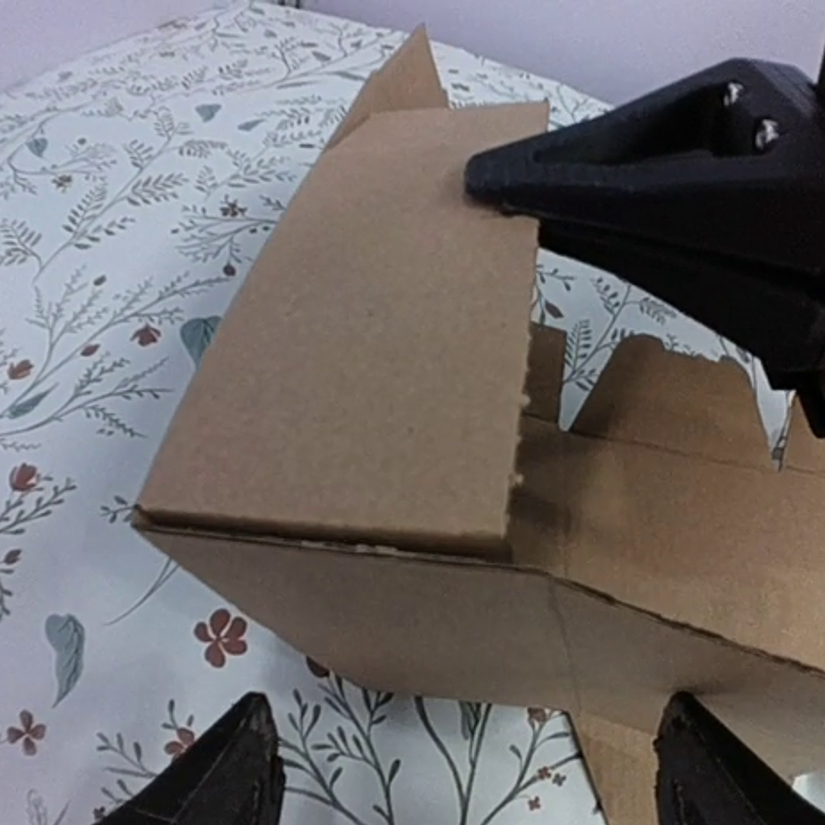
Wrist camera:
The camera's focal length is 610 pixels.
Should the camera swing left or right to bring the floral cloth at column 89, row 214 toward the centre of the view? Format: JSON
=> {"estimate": "left"}
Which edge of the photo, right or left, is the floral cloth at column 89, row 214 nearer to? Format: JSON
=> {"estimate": "left"}
